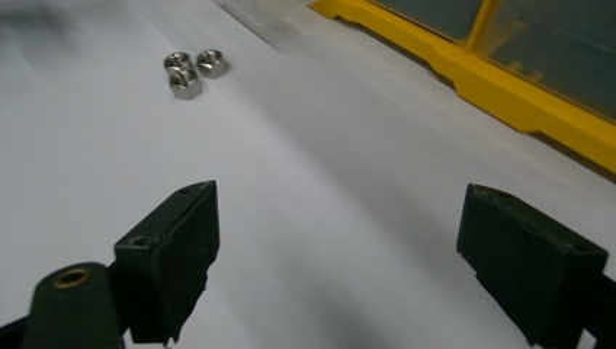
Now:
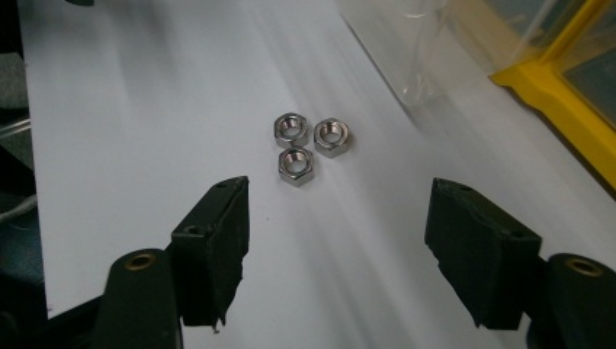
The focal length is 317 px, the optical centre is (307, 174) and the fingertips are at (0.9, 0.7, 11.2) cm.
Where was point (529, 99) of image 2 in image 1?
[347, 16]
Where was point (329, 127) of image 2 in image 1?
[208, 56]
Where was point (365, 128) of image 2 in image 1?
[239, 58]
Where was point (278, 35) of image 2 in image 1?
[161, 15]
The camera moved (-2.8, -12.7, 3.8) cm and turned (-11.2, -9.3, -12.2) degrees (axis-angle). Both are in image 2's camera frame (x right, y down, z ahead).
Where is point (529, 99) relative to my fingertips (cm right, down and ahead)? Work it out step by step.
In image 1: (347, 16)
Lens distortion: small
Corrected for the turn = (347, 16) rotated by (11.2, 9.3, 12.2) degrees = (456, -60)
Parallax in y = -60 - 99 = -159 px
Pixels from centre = -60 - 174 = -234 px
Depth = (focal length * move down - pixels from centre * move ahead) / parallax = (317 * (-12.7) - (-234) * 3.8) / (-159) = (-4025.9 - (-889.2)) / (-159) = -3136.7 / (-159) = 19.7 cm
Right of the camera ≈ 14.0 cm
Down from the camera ≈ -4.7 cm
From the fingertips = (right, down, depth) - fingertips = (14.0, -4.7, 19.7) - (0.9, 0.7, 11.2) = (13.1, -5.4, 8.5) cm
Is that point where the fingertips would close? no
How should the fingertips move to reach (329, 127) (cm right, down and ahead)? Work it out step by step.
In image 1: (208, 56)
Lens distortion: small
Corrected for the turn = (208, 56) rotated by (11.2, 9.3, 12.2) degrees = (290, -30)
Parallax in y = -30 - 127 = -157 px
Pixels from centre = -30 - 174 = -204 px
Depth = (focal length * move down - pixels from centre * move ahead) / parallax = (317 * (-12.7) - (-204) * 3.8) / (-157) = (-4025.9 - (-775.2)) / (-157) = -3250.7 / (-157) = 20.7 cm
Right of the camera = (x - centre x) * depth / focal length = (329 - 307) * 20.7 / 317 = 1.4 cm
Down from the camera = (y - centre y) * depth / focal length = (127 - 174) * 20.7 / 317 = -3.1 cm
From the fingertips = (right, down, depth) - fingertips = (1.4, -3.1, 20.7) - (0.9, 0.7, 11.2) = (0.5, -3.8, 9.5) cm
Is that point where the fingertips would close? no
